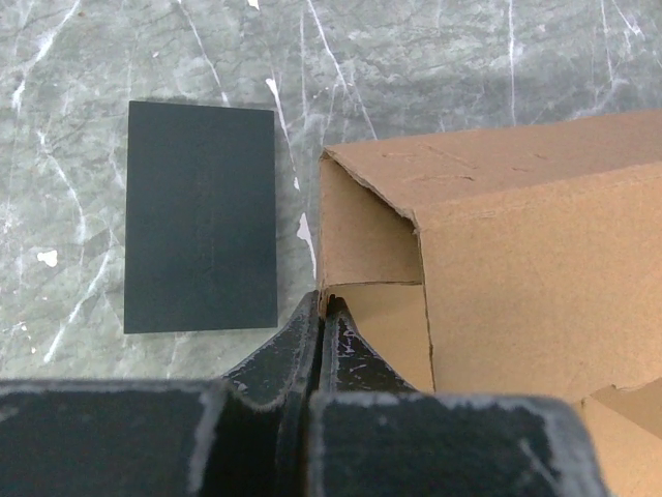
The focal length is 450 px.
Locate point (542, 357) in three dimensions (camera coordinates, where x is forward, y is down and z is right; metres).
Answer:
(0.114, 0.029, 0.055)

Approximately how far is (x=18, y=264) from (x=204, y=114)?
16.1cm

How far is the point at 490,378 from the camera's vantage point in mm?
111

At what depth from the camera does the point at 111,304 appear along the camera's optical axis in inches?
12.37

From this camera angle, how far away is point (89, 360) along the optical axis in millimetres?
307

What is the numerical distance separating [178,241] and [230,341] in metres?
0.081

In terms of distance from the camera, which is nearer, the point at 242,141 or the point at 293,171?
the point at 242,141

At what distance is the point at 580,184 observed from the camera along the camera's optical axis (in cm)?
11.2

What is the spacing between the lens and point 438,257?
10.2 centimetres

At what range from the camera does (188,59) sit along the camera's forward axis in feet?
1.144

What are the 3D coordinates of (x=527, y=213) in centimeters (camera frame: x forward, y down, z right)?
(10.7, -0.8, 4.8)

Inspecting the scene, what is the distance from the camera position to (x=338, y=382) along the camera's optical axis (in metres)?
0.078

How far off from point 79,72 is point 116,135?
0.052 m

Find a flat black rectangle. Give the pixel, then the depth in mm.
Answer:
(202,215), 312 mm

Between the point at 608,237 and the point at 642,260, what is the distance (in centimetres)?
1.5

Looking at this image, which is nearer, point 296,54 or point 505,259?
point 505,259

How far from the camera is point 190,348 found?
322 mm

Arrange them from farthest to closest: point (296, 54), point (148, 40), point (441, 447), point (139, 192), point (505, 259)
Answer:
point (296, 54) > point (148, 40) > point (139, 192) > point (505, 259) > point (441, 447)
